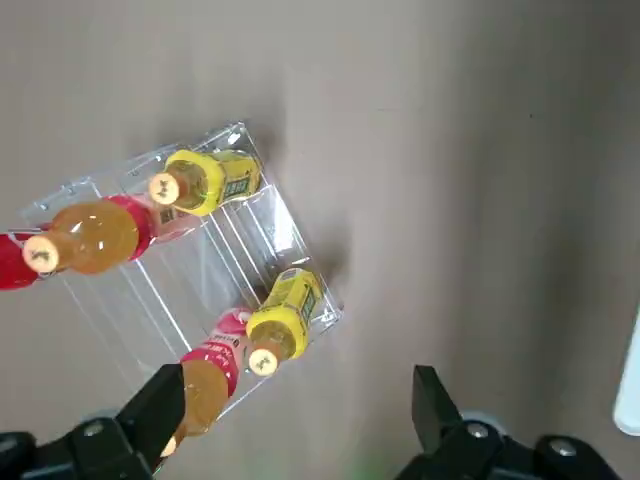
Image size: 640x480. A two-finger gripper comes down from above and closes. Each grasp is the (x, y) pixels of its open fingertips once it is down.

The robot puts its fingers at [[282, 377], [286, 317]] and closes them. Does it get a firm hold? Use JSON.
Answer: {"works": true}

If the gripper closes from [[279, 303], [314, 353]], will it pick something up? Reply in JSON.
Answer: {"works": false, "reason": "misses"}

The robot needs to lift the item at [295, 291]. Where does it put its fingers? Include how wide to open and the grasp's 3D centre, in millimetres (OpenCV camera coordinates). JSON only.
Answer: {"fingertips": [[242, 326], [277, 374]], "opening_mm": 64, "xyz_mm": [-64, 110, 407]}

